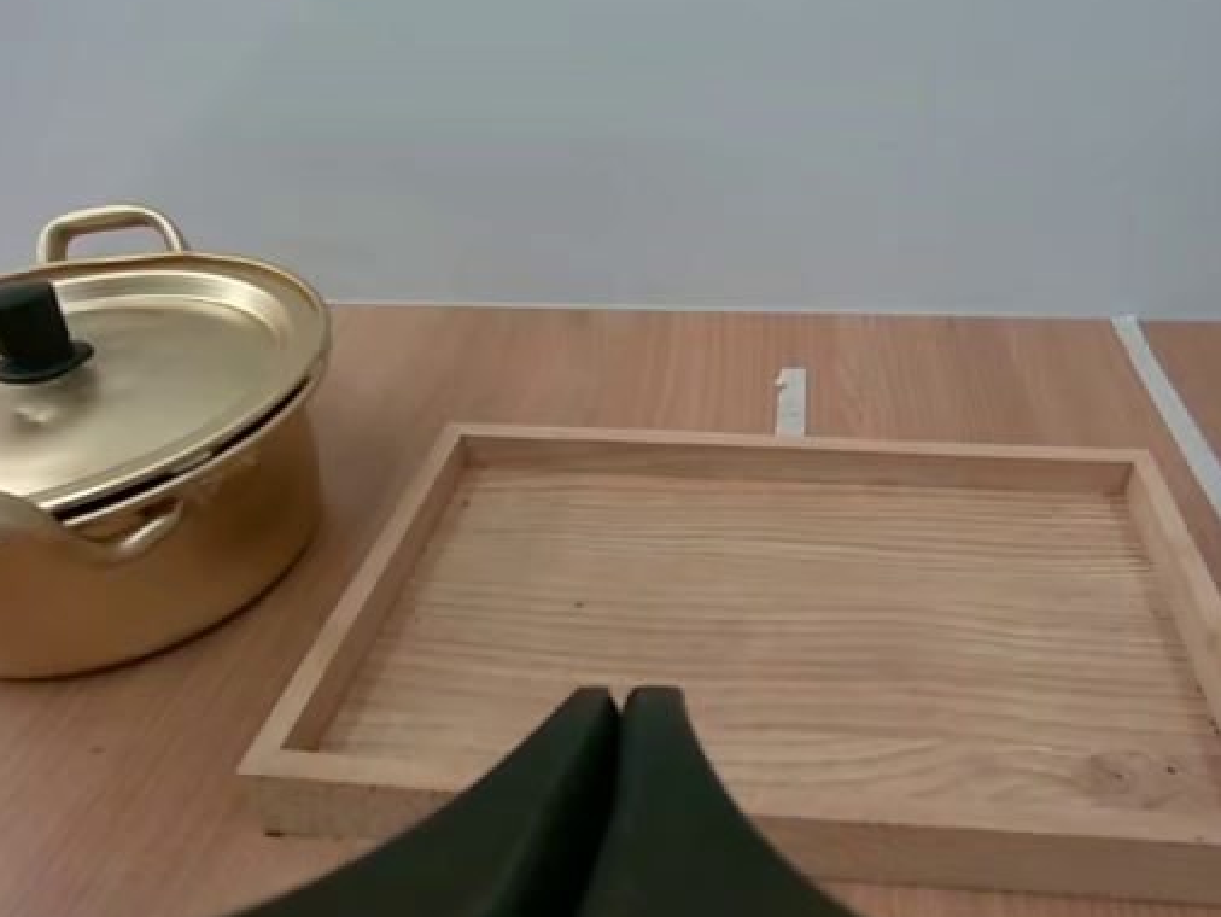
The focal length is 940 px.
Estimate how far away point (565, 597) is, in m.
0.30
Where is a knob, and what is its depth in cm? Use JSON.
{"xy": [18, 319], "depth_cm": 27.5}
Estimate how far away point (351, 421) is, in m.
0.40
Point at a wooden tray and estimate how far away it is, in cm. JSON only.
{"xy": [961, 669], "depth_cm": 27.3}
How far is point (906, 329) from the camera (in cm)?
46.1
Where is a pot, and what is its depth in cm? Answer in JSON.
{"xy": [136, 495], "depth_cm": 24.8}
